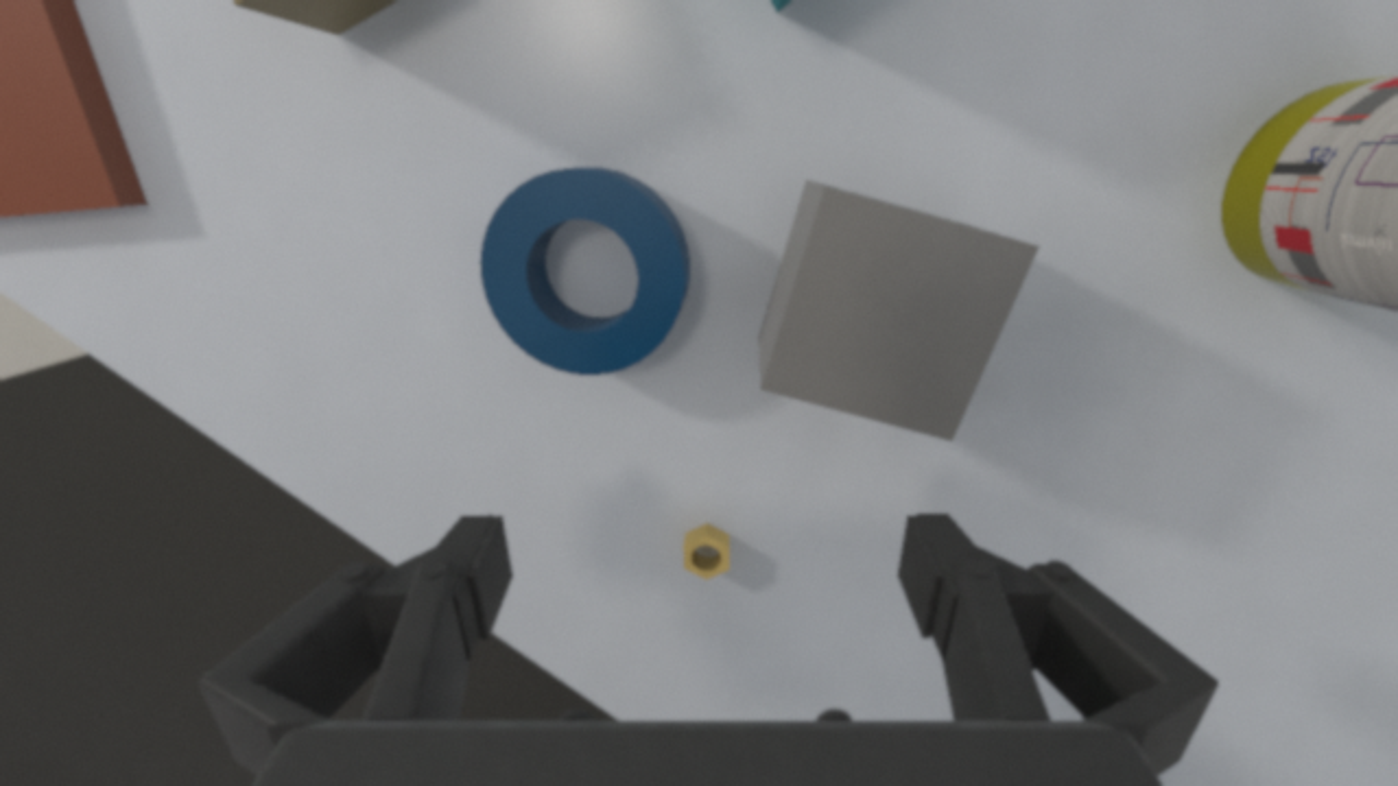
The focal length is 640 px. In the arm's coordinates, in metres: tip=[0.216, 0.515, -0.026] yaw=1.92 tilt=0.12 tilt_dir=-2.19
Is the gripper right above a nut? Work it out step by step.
Nut: at (700, 562)
Going straight down, the gripper lands at: (719, 418)
Error right in the picture: about -0.007 m
Error up in the picture: about -0.054 m
Picture right, in the arm's axes = (cos(yaw), sin(yaw)) = (cos(1.92), sin(1.92)) = (-0.342, 0.940)
Picture up, in the arm's axes = (-sin(yaw), cos(yaw)) = (-0.940, -0.342)
Move = error right * picture right + error up * picture up = -0.007 * (-0.342, 0.940) + (-0.054) * (-0.940, -0.342) = (0.053, 0.012) m
New position = tip + move = (0.216, 0.515) + (0.053, 0.012) = (0.269, 0.527) m
Distance to move = sqrt(0.053^2 + 0.012^2) = 0.054 m
Lined up (within 0.02 m)? 0.054 >= 0.02, so no
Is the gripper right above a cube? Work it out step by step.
Cube: at (887, 311)
Going straight down, the gripper lands at: (719, 418)
Error right in the picture: about 0.041 m
Error up in the picture: about 0.049 m
Picture right, in the arm's axes = (cos(yaw), sin(yaw)) = (cos(1.92), sin(1.92)) = (-0.342, 0.940)
Picture up, in the arm's axes = (-sin(yaw), cos(yaw)) = (-0.940, -0.342)
Move = error right * picture right + error up * picture up = 0.041 * (-0.342, 0.940) + 0.049 * (-0.940, -0.342) = (-0.060, 0.022) m
New position = tip + move = (0.216, 0.515) + (-0.060, 0.022) = (0.156, 0.537) m
Distance to move = sqrt((-0.060)^2 + 0.022^2) = 0.064 m
Lined up (within 0.02 m)? 0.064 >= 0.02, so no
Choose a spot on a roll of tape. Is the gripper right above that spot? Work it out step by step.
Roll of tape: at (538, 300)
Going straight down, the gripper lands at: (719, 418)
Error right in the picture: about -0.052 m
Error up in the picture: about 0.044 m
Picture right, in the arm's axes = (cos(yaw), sin(yaw)) = (cos(1.92), sin(1.92)) = (-0.342, 0.940)
Picture up, in the arm's axes = (-sin(yaw), cos(yaw)) = (-0.940, -0.342)
Move = error right * picture right + error up * picture up = -0.052 * (-0.342, 0.940) + 0.044 * (-0.940, -0.342) = (-0.024, -0.064) m
New position = tip + move = (0.216, 0.515) + (-0.024, -0.064) = (0.192, 0.451) m
Distance to move = sqrt((-0.024)^2 + (-0.064)^2) = 0.068 m
Lined up (within 0.02 m)? 0.068 >= 0.02, so no
